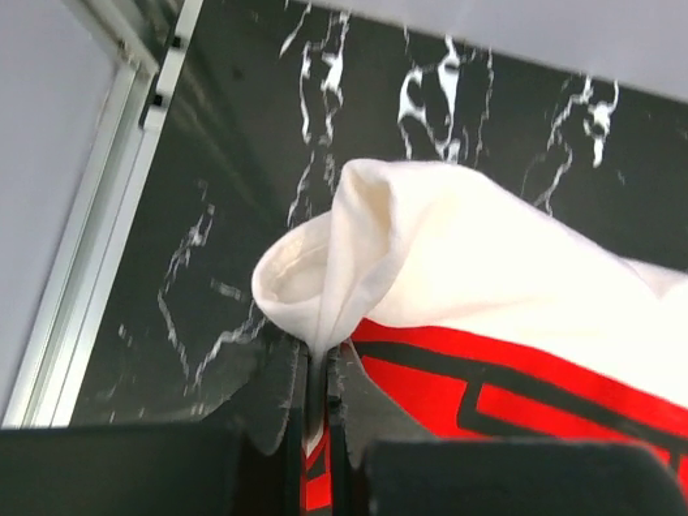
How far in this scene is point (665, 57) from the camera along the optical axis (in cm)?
20.8

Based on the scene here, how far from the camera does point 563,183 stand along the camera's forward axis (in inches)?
8.65

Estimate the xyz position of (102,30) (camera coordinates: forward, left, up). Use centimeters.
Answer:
(21.4, 10.2, 9.6)

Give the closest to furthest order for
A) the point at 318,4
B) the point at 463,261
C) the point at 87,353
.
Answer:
the point at 463,261 → the point at 87,353 → the point at 318,4

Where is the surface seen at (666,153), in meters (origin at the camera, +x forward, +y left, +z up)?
(0.222, -0.137, 0.045)

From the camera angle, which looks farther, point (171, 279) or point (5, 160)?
point (171, 279)

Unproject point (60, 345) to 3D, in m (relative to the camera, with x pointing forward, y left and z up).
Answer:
(0.211, 0.122, -0.038)

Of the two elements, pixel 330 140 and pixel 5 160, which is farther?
pixel 330 140

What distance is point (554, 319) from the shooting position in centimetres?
19.4

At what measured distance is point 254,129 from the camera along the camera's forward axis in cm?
22.4

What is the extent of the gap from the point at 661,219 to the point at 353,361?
166 mm

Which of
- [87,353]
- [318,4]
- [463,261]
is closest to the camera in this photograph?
[463,261]

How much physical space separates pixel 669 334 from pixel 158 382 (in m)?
0.21

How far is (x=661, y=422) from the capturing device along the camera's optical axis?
0.20 metres

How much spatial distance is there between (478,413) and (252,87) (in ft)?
0.55

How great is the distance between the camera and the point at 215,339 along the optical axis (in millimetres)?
211

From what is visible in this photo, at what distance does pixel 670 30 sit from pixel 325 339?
175mm

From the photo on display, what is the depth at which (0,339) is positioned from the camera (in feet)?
0.66

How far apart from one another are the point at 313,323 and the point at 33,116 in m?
0.14

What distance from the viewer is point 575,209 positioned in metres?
0.22

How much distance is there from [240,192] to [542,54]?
143 mm

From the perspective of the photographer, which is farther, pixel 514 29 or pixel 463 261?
pixel 514 29

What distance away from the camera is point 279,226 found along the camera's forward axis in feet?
0.71
